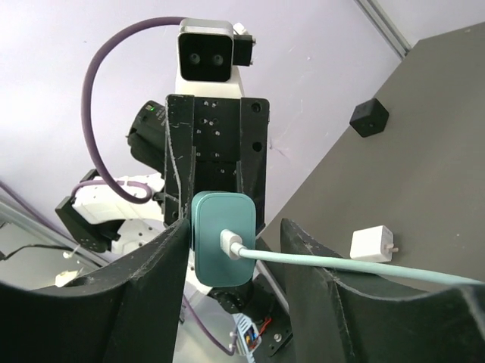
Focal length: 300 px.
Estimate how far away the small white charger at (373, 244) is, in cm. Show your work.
Physical size ≈ 6.5 cm
Opposite edges: (351, 244), (393, 244)
Size in pixels = 393 - 351 = 42 px
Depth = focal length * physical size / size in pixels = 300 * 6.5 / 42 = 46.4 cm
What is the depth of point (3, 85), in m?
0.68
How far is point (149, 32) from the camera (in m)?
0.72
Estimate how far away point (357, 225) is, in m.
0.57
